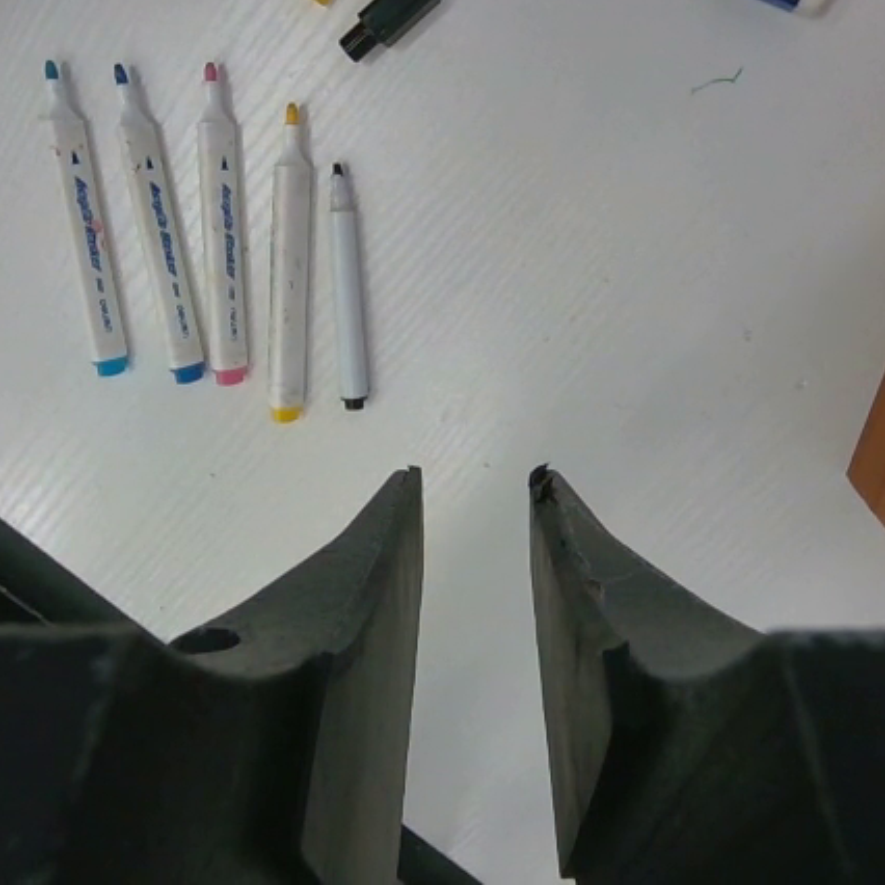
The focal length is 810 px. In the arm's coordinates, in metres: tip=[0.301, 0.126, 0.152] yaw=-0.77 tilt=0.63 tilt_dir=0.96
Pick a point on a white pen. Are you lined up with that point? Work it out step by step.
White pen: at (146, 173)
Where the gripper would land if it went straight down: (525, 330)
Gap right in the picture ≈ -0.131 m
Gap up in the picture ≈ 0.054 m
Picture right, in the arm's axes = (cos(yaw), sin(yaw)) = (cos(-0.77), sin(-0.77)) = (0.718, -0.696)
Picture up, in the arm's axes = (-sin(yaw), cos(yaw)) = (0.696, 0.718)
Move = gap right × picture right + gap up × picture up = -0.131 × (0.718, -0.696) + 0.054 × (0.696, 0.718) = (-0.056, 0.130) m
New position = tip + move = (0.301, 0.126) + (-0.056, 0.130) = (0.245, 0.256) m
Length of the move = √((-0.056)² + 0.130²) = 0.142 m
Lined up (within 0.02 m)? 0.142 ≥ 0.02, so no
